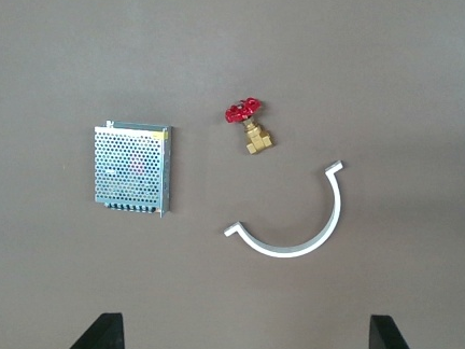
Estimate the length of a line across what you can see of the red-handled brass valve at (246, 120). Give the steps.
True size ≈ 7.6 cm
Edge pixels: (240, 100), (257, 152)
Size in the image = √((257 − 240)² + (152 − 100)²) = 55 px
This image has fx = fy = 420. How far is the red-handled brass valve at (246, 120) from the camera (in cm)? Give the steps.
Depth = focal length × true size / size in the image = 420 × 7.6 / 55 = 58.0 cm
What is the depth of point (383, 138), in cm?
60.0
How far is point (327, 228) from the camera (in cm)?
60.5
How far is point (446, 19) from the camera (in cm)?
56.6
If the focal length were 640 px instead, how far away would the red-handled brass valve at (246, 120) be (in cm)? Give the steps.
Depth = focal length × true size / size in the image = 640 × 7.6 / 55 = 88.4 cm
